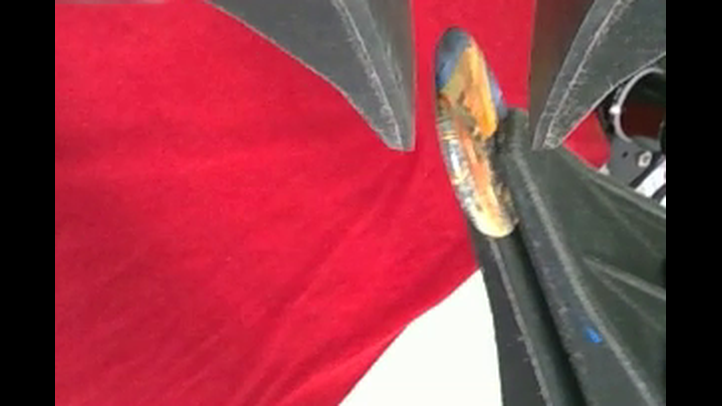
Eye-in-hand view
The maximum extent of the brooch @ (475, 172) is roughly 0.044 meters.
